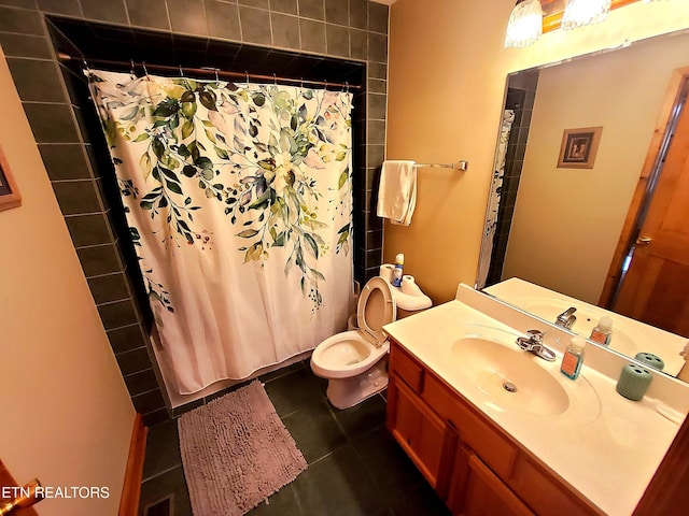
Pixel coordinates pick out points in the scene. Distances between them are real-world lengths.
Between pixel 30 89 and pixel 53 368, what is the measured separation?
3.47ft

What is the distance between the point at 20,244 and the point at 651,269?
2.04 metres

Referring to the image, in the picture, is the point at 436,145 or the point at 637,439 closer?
the point at 637,439

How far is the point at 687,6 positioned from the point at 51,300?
216 cm

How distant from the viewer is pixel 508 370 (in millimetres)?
1169

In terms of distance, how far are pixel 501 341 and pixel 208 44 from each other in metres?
1.93

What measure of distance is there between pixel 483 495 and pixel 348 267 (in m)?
1.44

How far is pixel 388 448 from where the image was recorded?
1534mm

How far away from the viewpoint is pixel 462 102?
4.49 ft

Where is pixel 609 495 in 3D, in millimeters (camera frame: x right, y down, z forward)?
(614, 549, 657)

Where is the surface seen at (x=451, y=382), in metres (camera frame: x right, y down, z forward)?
(0.38, 0.44, 1.00)

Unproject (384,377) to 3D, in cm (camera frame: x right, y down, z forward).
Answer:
(27, 81, 193)

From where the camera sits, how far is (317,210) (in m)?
1.84

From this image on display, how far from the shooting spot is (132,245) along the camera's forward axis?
1505 millimetres

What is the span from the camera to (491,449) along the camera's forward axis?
2.95 ft

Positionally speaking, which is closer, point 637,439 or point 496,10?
point 637,439

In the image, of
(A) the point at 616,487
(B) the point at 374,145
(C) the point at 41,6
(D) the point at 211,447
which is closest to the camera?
(A) the point at 616,487

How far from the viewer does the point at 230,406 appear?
1806mm

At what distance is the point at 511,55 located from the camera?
1.16 meters

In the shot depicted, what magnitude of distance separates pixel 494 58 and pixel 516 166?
1.53 feet

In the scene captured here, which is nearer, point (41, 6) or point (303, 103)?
point (41, 6)

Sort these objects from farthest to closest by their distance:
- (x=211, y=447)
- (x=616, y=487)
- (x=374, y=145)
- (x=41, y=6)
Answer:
(x=374, y=145) > (x=211, y=447) > (x=41, y=6) > (x=616, y=487)

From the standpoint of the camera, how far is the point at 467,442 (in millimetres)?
996
